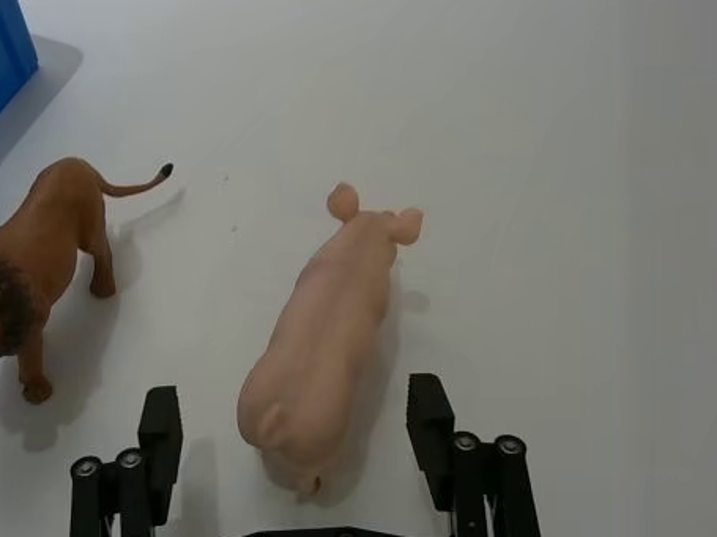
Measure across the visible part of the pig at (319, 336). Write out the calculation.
Actual size ≈ 2.8 cm
Edges: (277, 321), (370, 355)
Size in pixels = √((370 − 277)² + (355 − 321)²) = 99 px
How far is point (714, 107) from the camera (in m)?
0.278
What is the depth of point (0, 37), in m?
0.270
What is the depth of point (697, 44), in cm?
30.3
